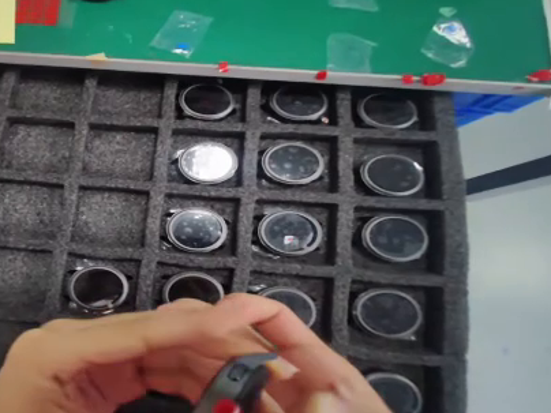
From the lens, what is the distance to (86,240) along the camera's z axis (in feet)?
1.026

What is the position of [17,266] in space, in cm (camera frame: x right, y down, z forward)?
(-19.1, 6.4, 29.5)

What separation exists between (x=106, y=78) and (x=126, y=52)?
4.1 centimetres

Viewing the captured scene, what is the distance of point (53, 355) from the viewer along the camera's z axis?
13.6 centimetres

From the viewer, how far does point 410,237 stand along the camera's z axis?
37.4cm

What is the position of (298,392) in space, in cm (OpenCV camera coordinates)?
(0.6, 9.4, 18.7)

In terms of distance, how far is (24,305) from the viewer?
0.293 meters

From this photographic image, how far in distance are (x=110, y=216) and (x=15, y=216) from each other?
3.02 inches

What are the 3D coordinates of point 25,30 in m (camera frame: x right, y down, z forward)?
(-0.188, -0.186, 0.295)

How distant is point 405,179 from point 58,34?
30.2 centimetres

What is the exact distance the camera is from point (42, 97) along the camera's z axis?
0.324 meters

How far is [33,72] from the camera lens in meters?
0.329

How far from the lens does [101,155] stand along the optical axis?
331 millimetres

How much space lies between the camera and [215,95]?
0.357 m

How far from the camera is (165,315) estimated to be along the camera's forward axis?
5.83 inches
